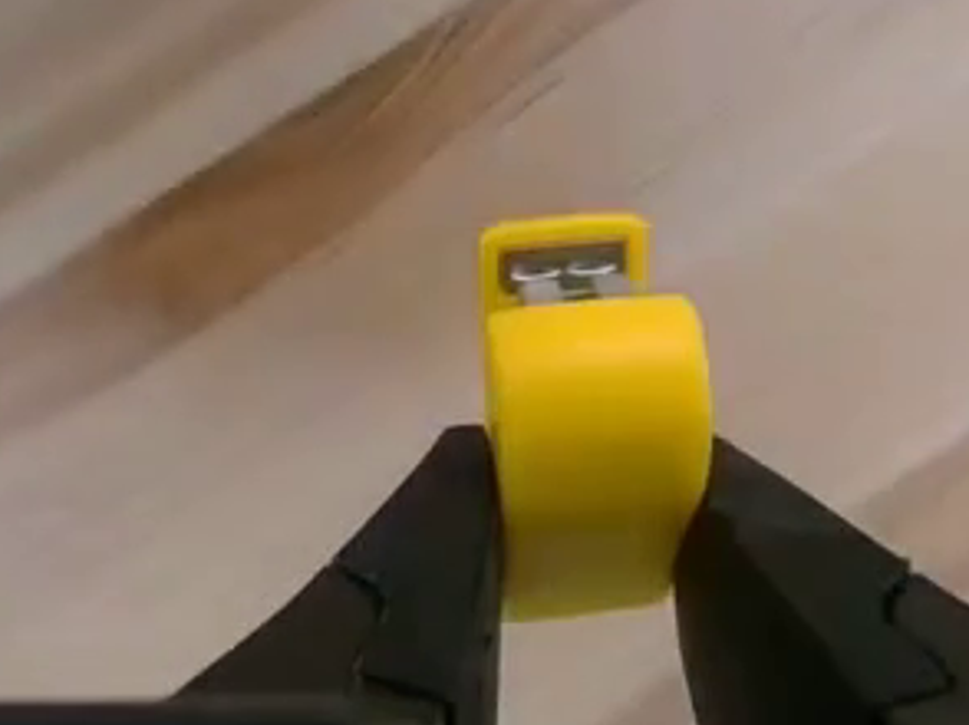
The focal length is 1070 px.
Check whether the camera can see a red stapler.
No.
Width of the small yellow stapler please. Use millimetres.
18 millimeters.
